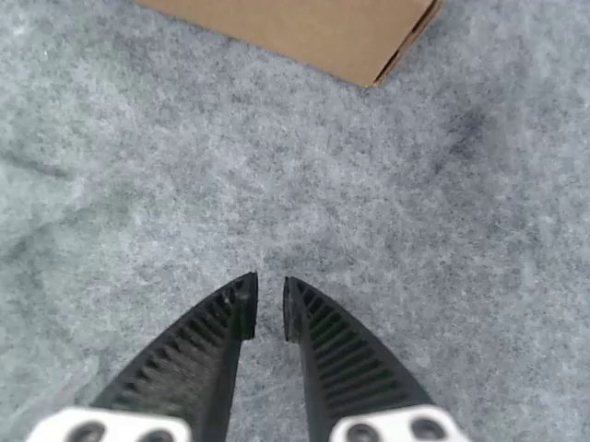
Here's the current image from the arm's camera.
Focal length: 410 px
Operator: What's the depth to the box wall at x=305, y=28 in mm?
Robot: 132 millimeters
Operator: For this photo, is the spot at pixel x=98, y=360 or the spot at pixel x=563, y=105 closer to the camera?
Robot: The spot at pixel x=98, y=360
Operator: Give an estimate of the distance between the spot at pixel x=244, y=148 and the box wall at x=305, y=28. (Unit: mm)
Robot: 43 millimeters
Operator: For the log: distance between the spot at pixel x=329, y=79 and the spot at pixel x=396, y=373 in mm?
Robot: 104 millimeters
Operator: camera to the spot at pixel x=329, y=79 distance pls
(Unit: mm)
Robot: 150 millimeters
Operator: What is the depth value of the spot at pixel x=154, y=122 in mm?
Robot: 141 millimeters
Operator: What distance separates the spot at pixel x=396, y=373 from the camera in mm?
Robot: 90 millimeters
